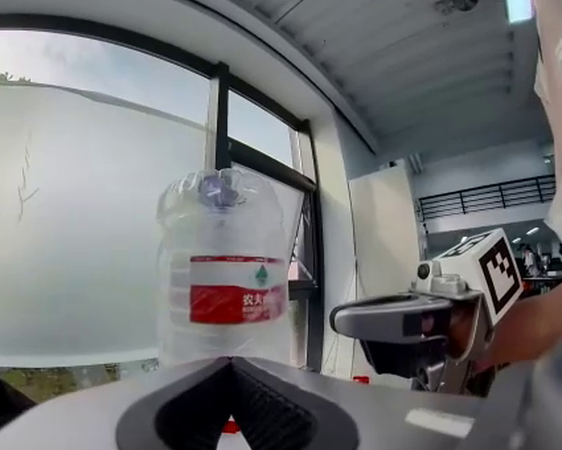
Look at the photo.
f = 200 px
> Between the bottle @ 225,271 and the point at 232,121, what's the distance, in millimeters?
1332 mm
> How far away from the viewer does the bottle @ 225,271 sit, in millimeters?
266 mm
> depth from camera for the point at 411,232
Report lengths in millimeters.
1210 mm
